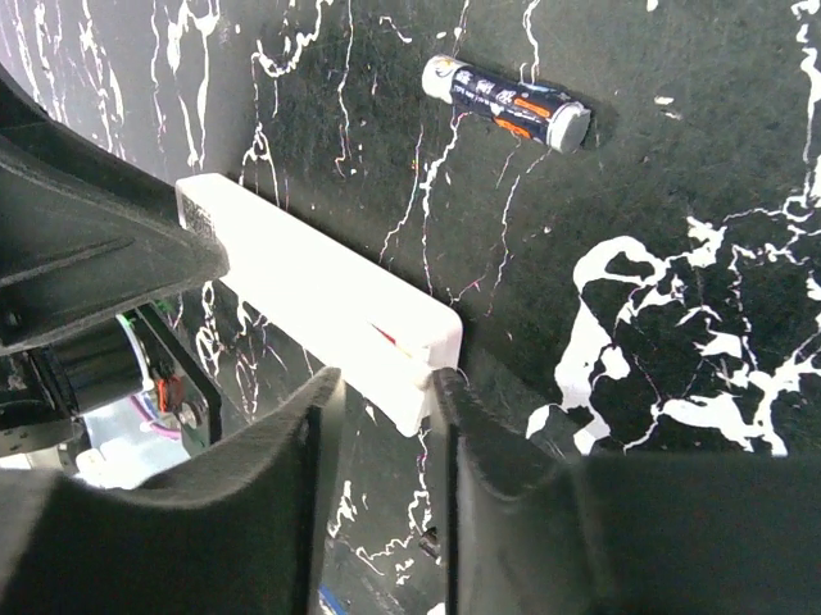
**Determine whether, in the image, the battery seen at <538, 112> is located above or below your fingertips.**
above

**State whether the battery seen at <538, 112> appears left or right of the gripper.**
right

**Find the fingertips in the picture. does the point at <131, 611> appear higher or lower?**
lower

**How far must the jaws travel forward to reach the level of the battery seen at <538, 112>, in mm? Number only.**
24

